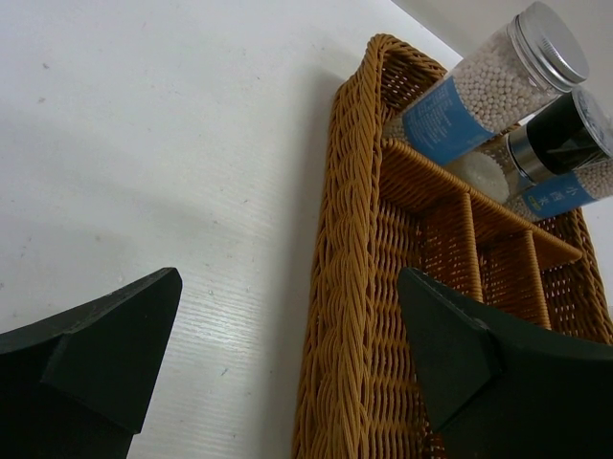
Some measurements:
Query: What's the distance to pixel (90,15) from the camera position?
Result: Close to 24.4 centimeters.
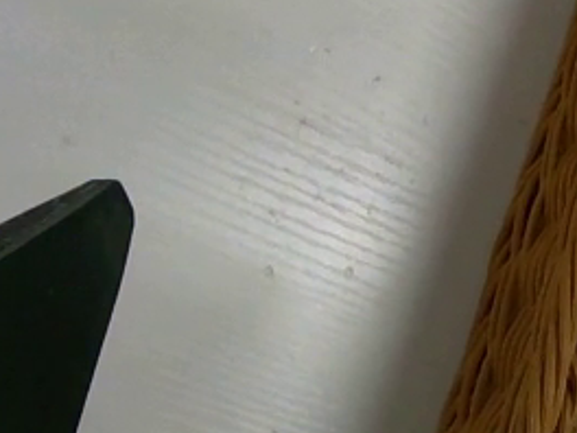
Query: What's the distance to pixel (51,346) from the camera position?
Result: Close to 12.7 centimeters.
